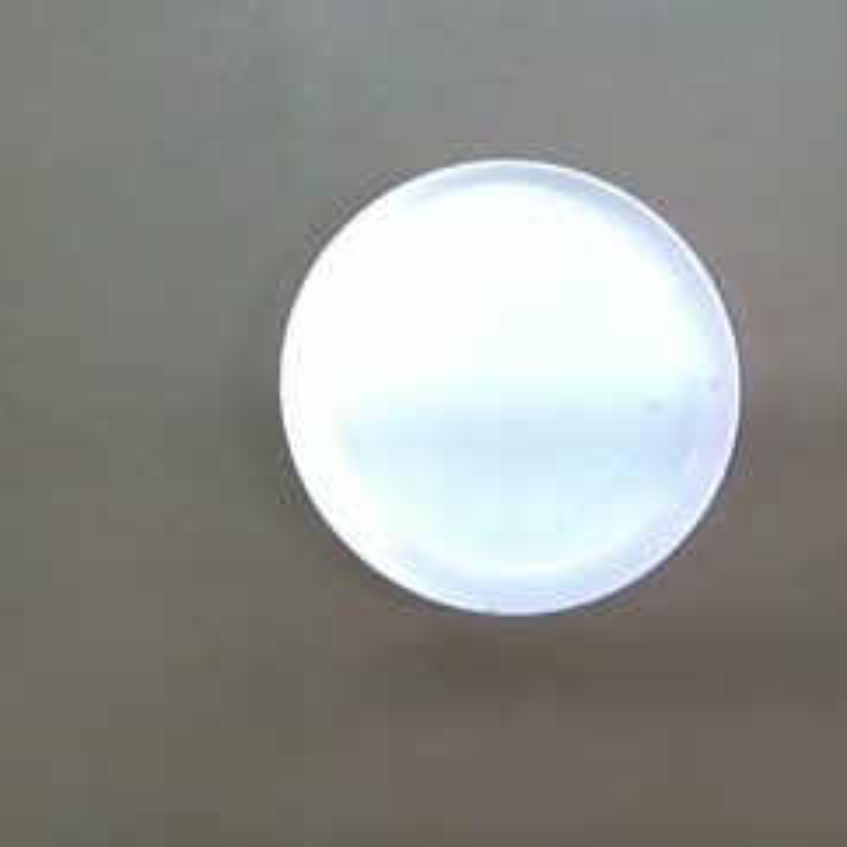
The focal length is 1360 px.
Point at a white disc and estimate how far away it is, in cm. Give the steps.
Pixel: (509, 376)
Opposite edges: (281, 386), (736, 386)
Apparent size = 736 - 281 = 455 px
Physical size ≈ 18.4 cm
Depth = focal length · physical size / apparent size = 1360 · 18.4 / 455 = 55.0 cm
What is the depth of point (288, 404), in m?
0.545
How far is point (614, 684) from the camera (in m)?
0.603
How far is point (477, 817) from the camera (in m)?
0.620
